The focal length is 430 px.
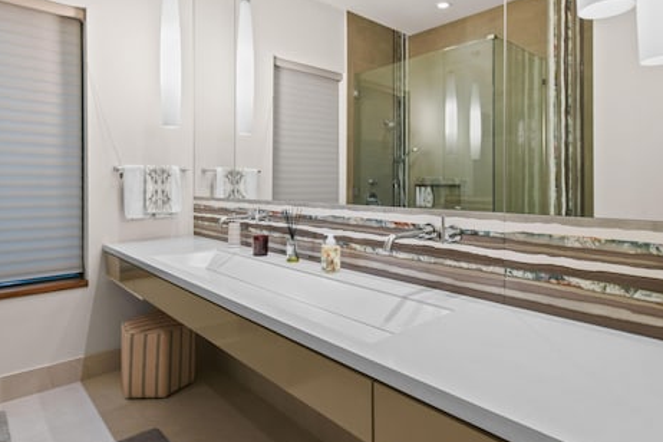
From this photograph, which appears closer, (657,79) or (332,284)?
(657,79)

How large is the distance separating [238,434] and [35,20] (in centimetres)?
223

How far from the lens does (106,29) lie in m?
2.26

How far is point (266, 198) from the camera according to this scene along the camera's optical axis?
7.34 ft

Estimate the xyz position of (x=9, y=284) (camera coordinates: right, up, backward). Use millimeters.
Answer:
(-1576, -308, -2128)

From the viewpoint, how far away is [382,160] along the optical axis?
1608 mm

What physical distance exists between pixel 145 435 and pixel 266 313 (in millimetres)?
1244

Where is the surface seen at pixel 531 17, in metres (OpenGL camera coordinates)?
(0.56, 0.57, -1.18)

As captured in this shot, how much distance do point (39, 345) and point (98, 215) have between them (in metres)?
0.70

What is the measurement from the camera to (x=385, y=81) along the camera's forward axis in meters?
1.60

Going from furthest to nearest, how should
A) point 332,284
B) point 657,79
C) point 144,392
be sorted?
1. point 144,392
2. point 332,284
3. point 657,79

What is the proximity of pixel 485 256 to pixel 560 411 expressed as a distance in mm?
655

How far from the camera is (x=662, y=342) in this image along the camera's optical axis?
3.13 feet

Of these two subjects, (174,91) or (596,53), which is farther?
(174,91)

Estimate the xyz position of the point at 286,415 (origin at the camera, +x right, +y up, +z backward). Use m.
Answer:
(-0.22, -0.92, -2.12)

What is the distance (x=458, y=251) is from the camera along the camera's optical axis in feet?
4.39

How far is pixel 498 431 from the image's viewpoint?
651 millimetres

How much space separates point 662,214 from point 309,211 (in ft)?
4.26

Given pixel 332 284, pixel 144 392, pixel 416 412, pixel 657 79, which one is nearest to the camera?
pixel 416 412

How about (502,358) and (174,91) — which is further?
(174,91)

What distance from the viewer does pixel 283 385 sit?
3.64ft

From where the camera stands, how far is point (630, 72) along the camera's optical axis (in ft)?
3.25

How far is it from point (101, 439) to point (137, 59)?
1910 millimetres
